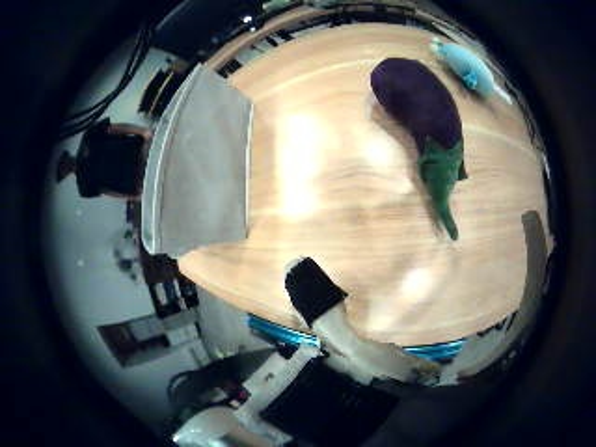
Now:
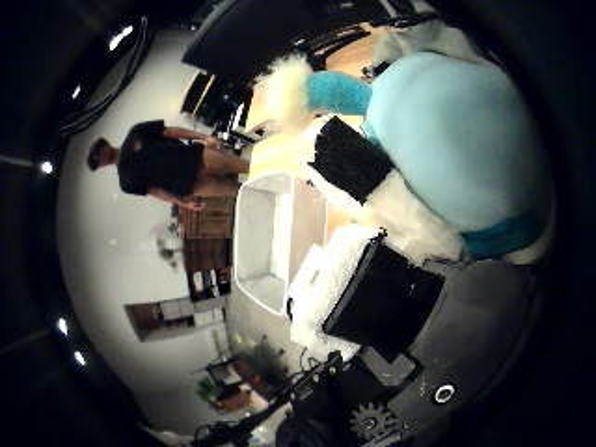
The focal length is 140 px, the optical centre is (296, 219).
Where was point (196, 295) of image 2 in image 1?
[162, 310]
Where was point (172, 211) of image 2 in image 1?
[126, 216]
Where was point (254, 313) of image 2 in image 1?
[228, 326]
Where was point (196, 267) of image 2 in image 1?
[156, 278]
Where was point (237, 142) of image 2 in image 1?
hidden
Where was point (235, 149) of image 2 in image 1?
hidden
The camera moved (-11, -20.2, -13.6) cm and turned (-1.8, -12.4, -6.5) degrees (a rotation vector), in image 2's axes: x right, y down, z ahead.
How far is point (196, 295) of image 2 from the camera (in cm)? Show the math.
In image 1: (162, 310)
Lens distortion: too large to triangulate
Depth by eye ~ 194.9 cm
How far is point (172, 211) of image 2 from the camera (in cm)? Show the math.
In image 1: (126, 216)
Lens distortion: too large to triangulate
Depth by eye ~ 167.4 cm
